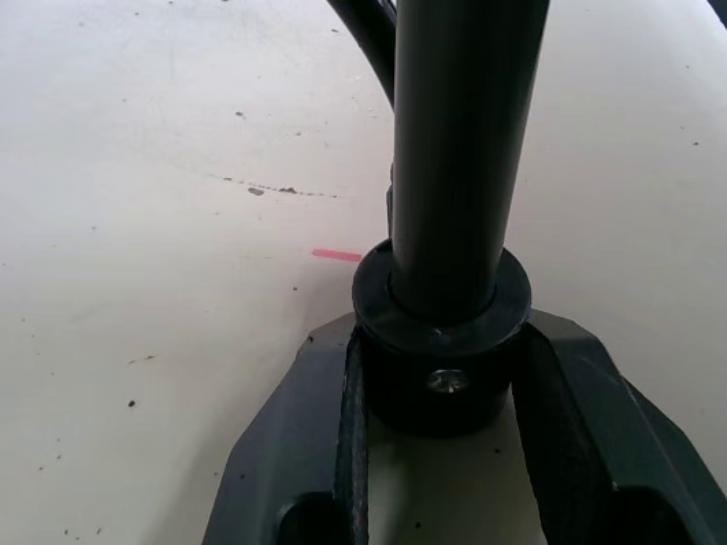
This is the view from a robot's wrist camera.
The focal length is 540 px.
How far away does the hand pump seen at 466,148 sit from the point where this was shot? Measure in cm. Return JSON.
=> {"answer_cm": 6.3}
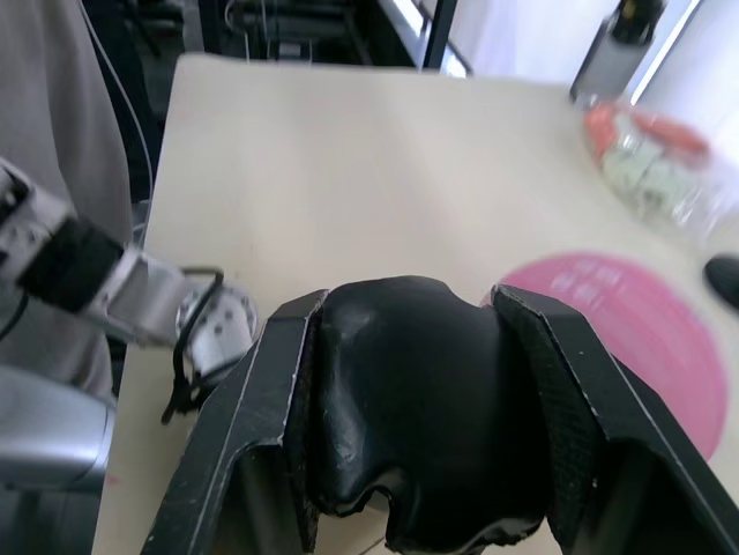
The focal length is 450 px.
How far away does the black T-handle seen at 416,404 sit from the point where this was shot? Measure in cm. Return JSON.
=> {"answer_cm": 7.0}
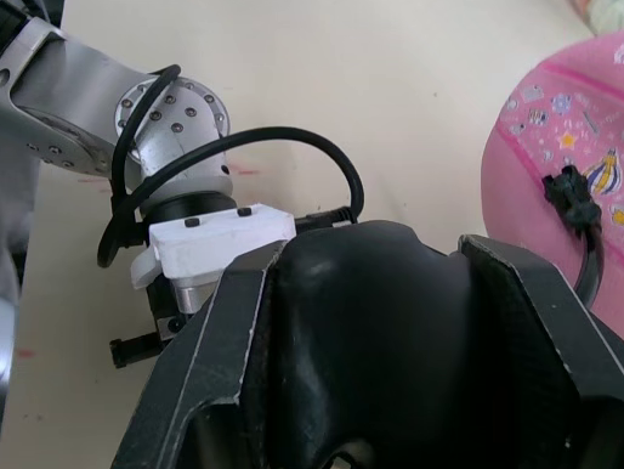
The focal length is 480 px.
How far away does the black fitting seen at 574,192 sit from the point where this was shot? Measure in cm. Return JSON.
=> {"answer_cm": 21.3}
